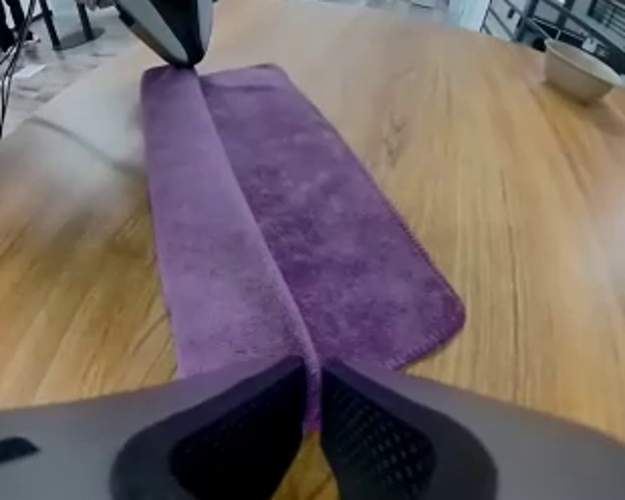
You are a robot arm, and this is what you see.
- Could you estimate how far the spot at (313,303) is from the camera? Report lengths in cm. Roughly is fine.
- It's 15 cm away.
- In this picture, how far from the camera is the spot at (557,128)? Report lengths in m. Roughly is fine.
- 0.25 m, roughly.
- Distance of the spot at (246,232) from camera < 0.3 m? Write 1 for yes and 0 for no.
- 1
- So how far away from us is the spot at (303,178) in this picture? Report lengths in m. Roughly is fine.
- The depth is 0.19 m.
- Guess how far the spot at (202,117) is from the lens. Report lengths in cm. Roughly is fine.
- About 20 cm from the camera.
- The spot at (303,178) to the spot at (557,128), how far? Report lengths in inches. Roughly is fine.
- That's roughly 11 in.
